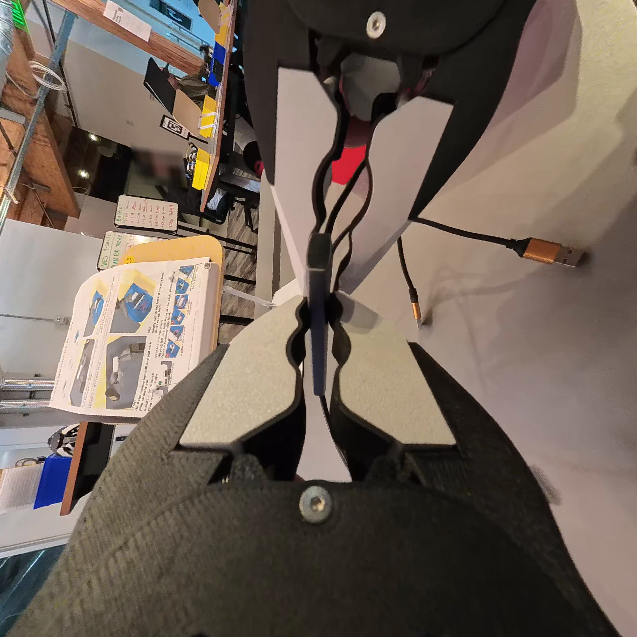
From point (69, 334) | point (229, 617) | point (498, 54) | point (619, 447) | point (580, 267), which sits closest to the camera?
point (229, 617)

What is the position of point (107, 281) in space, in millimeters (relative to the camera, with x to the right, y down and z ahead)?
(-421, -74, 534)

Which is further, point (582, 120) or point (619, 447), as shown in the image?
point (582, 120)

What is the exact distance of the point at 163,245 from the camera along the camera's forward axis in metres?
0.522

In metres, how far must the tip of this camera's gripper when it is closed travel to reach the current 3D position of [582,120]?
0.226

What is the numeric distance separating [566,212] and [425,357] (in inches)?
7.52

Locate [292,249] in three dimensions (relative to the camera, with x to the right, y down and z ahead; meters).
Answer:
(-0.013, -0.035, 0.137)

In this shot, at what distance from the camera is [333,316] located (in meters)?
0.119

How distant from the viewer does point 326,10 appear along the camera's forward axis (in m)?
0.085

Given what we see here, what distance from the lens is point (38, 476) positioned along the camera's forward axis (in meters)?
1.221

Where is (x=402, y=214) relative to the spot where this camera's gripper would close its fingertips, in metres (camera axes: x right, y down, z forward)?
(0.036, -0.034, -0.028)

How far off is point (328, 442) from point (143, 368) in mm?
336

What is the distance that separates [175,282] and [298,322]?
46.6cm

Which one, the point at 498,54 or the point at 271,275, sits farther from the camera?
the point at 271,275

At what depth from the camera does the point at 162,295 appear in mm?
487

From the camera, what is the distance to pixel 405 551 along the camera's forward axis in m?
0.043

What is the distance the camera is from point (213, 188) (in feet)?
7.949

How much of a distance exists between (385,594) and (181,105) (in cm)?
309.4

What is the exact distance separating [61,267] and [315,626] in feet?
17.540

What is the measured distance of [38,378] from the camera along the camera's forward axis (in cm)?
341.9

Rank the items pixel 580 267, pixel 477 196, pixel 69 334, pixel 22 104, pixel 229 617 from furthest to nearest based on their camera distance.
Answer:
pixel 22 104
pixel 69 334
pixel 477 196
pixel 580 267
pixel 229 617

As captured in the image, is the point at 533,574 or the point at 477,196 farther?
the point at 477,196

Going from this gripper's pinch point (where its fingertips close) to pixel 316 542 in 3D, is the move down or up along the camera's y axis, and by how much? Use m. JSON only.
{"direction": "down", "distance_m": 0.048}

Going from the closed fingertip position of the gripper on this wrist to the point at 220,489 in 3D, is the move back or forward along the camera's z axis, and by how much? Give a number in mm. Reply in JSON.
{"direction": "back", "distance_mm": 92}

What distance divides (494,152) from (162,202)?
6.401 ft

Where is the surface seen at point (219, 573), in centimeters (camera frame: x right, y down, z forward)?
(-1.5, 3.9, 4.1)

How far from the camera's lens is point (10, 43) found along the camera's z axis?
9.277 feet
